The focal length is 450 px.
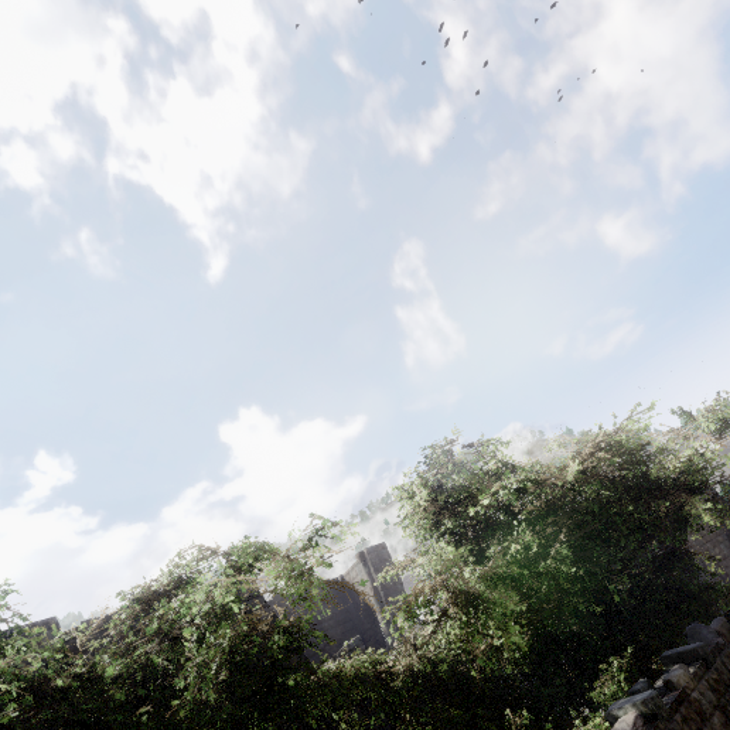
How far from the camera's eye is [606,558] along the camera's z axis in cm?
993

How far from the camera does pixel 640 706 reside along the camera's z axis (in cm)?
616

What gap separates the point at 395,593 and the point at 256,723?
17994 mm

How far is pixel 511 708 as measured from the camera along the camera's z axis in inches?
423

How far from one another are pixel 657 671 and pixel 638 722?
151 inches

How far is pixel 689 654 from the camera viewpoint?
7723 mm

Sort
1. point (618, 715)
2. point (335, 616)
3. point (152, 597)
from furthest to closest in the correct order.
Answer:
point (335, 616), point (152, 597), point (618, 715)

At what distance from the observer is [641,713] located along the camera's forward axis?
613 centimetres

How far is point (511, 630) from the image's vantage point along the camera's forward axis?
798cm

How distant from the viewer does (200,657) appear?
237 inches

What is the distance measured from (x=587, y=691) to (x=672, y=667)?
2.28 meters

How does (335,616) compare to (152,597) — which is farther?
(335,616)

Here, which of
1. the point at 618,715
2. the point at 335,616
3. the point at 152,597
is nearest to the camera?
the point at 618,715

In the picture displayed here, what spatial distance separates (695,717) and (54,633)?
1082cm

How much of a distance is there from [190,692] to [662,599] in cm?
1082

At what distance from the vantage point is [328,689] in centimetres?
904

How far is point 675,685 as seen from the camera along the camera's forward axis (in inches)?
267

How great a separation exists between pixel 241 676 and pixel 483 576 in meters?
4.66

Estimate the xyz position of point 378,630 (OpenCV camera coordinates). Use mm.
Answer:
(860, 15275, 25094)

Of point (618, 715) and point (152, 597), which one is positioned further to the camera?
point (152, 597)

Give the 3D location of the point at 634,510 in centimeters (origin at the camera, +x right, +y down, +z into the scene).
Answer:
(606, 326, 951)

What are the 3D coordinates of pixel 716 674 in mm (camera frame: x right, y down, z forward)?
(6480, 5691, 7505)
